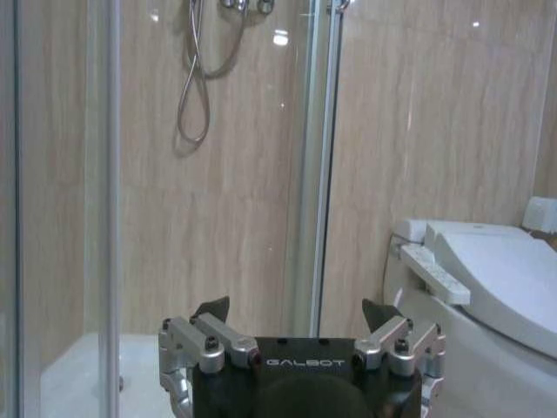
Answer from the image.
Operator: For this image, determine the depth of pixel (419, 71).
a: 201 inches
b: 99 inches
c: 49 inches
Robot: c
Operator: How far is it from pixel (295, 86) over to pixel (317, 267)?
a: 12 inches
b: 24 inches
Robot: b
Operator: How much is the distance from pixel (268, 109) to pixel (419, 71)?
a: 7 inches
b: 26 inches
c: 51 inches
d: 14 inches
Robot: b
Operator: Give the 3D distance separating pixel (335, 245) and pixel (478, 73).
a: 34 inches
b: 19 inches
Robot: a
